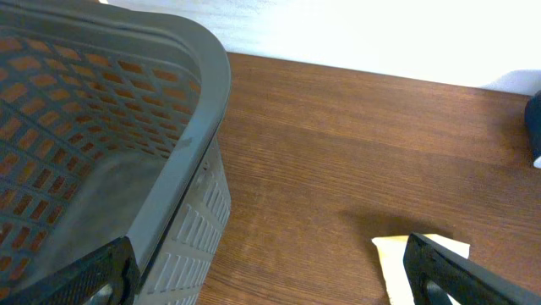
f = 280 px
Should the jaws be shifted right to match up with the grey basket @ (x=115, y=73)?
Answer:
Nope.
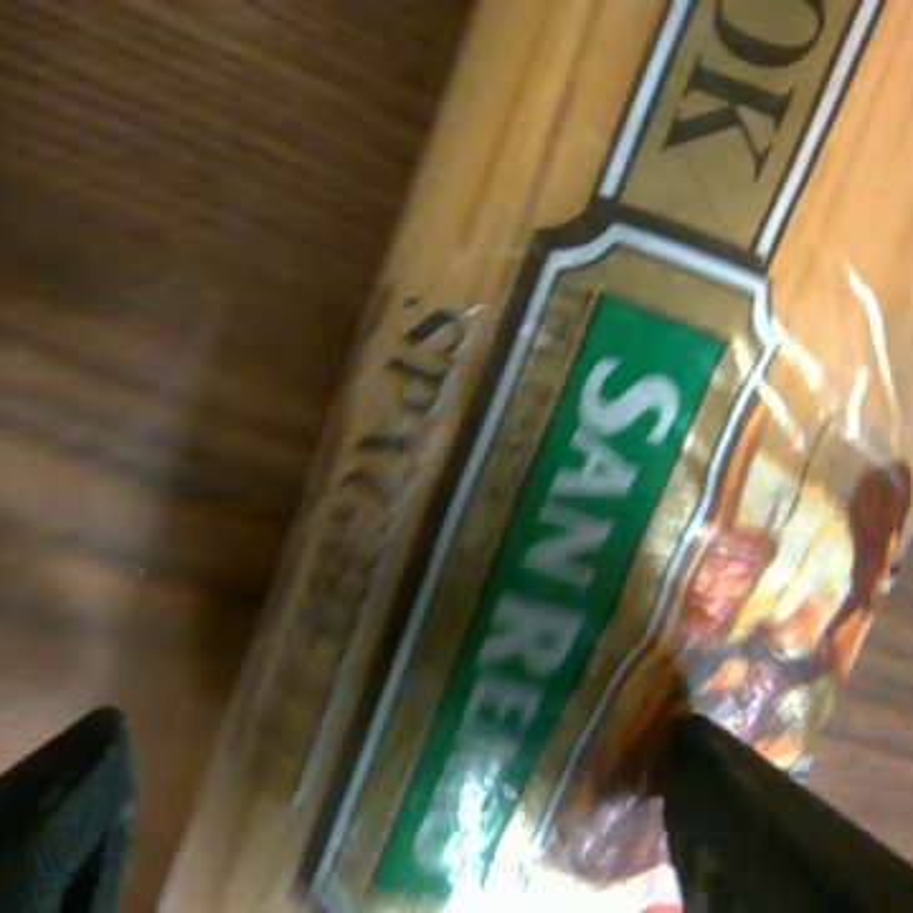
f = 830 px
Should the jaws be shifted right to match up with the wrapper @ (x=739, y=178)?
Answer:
Yep.
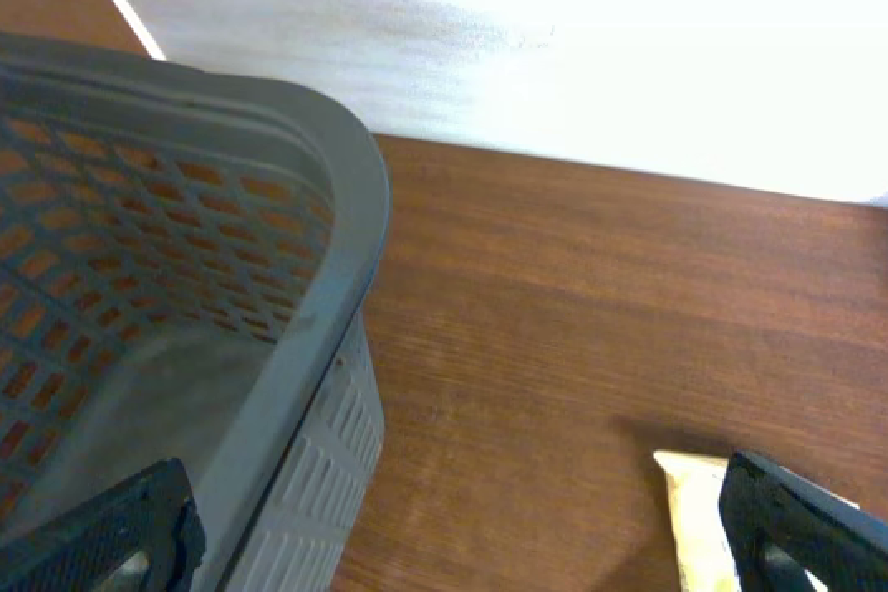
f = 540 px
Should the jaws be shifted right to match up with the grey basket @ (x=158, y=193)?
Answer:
Nope.
